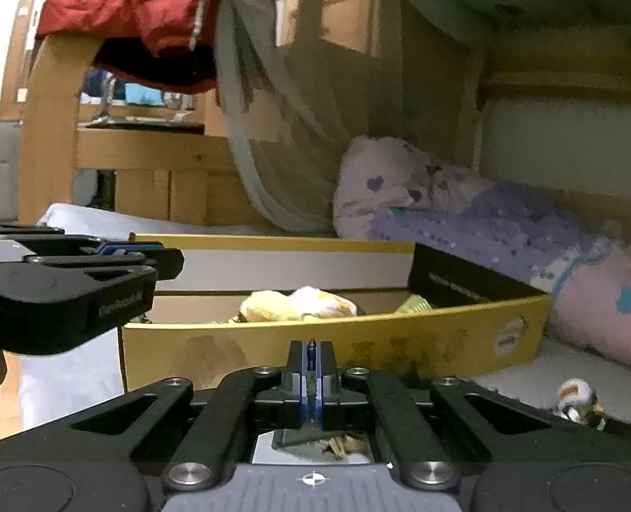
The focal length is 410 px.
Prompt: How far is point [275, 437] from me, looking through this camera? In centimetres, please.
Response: roughly 32 cm

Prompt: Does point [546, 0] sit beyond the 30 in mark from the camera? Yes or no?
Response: yes

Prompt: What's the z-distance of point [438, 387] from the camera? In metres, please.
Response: roughly 0.09 m

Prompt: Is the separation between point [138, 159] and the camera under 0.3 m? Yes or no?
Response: no

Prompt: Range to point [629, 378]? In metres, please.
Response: roughly 0.44 m

